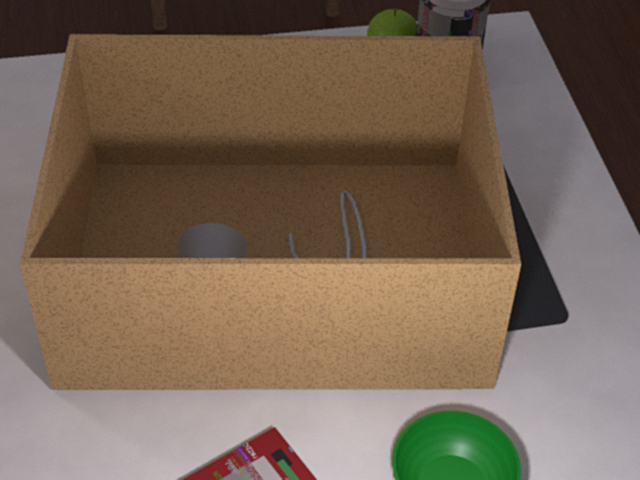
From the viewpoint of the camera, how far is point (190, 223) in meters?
1.183

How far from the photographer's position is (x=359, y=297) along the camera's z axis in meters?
0.954

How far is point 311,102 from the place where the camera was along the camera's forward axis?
118.2cm

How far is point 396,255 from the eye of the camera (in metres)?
1.158

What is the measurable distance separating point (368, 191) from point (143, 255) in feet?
0.808

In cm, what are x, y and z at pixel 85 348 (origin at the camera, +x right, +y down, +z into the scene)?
(-20.3, 9.4, 99.8)

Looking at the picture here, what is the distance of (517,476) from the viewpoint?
95.1 centimetres

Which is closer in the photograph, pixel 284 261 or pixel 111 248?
pixel 284 261

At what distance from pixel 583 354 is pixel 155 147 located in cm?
48.9

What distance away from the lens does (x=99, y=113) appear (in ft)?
3.898

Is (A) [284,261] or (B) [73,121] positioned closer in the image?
(A) [284,261]

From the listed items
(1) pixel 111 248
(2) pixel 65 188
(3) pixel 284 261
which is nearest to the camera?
(3) pixel 284 261

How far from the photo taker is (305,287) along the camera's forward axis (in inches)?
37.16

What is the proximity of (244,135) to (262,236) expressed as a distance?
0.380ft

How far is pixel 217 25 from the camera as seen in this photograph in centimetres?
252.0

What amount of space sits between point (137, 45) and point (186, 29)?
141.3 centimetres

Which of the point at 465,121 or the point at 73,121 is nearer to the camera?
the point at 73,121

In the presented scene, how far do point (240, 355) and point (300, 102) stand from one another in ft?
0.988

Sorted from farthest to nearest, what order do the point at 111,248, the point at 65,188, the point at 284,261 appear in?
the point at 111,248 → the point at 65,188 → the point at 284,261

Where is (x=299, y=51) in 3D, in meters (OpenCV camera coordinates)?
(-0.020, -0.185, 1.134)

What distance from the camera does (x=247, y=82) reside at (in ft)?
3.811

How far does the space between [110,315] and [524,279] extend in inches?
16.44

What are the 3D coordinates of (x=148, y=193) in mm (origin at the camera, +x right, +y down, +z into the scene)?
(-180, -49, 1212)
